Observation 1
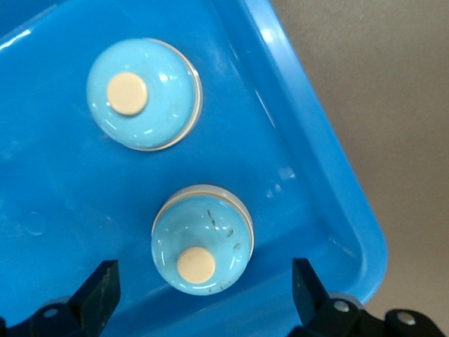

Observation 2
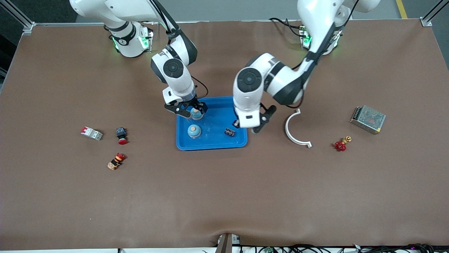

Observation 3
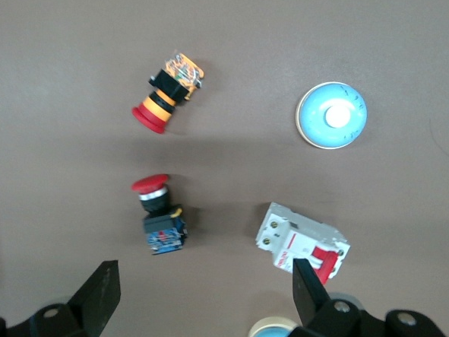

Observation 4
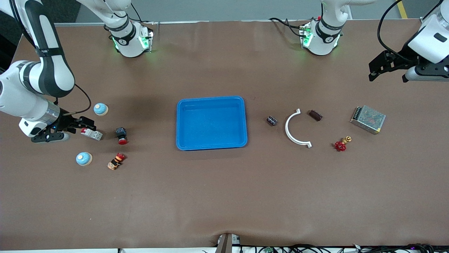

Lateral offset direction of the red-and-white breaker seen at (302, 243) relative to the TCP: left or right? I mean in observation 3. right
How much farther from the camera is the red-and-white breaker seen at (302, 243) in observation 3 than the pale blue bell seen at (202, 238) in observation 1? 0.09 m
